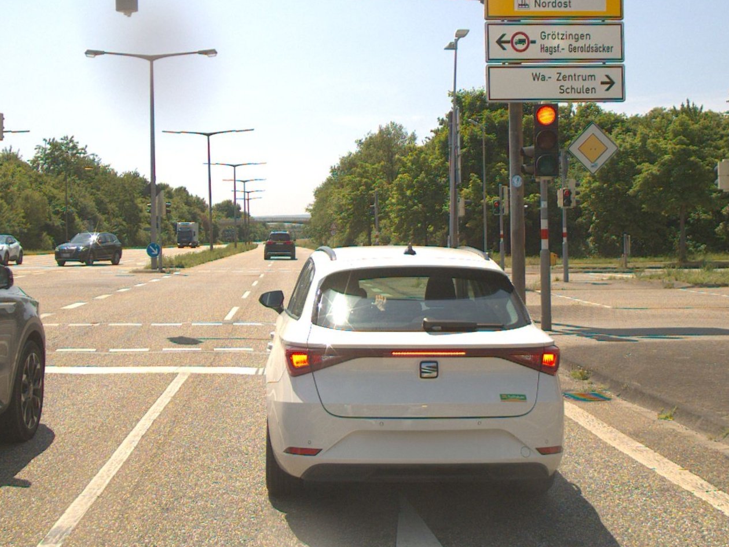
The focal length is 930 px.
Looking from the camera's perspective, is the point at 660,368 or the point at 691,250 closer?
the point at 660,368

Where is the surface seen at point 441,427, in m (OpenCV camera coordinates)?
(0.38, 0.74, 4.74)

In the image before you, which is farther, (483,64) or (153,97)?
(153,97)

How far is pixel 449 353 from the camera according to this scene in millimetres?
4846

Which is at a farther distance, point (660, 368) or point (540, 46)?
point (540, 46)

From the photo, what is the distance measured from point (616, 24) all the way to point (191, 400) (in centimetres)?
1180

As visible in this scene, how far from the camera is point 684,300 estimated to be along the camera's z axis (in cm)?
2200

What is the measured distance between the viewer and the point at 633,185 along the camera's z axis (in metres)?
47.9

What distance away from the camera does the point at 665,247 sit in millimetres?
59116

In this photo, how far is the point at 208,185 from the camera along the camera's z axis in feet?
227

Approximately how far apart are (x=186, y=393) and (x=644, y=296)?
16.4 metres

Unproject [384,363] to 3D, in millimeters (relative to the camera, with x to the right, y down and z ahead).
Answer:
(101, 439, 4820)

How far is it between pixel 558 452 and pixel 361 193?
67.4 meters

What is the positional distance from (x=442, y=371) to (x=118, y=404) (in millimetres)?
4464

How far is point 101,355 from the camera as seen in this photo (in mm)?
11928

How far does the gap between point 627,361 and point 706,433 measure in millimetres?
3400

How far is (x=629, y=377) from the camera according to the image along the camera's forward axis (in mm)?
9597

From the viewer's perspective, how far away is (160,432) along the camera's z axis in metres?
7.31

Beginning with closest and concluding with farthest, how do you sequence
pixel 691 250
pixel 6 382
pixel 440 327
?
1. pixel 440 327
2. pixel 6 382
3. pixel 691 250

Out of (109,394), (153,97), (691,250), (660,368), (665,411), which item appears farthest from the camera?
(691,250)

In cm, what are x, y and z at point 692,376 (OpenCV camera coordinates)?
(325, 97, 948)

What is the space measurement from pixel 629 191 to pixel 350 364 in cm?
4603

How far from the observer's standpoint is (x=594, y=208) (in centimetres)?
5664
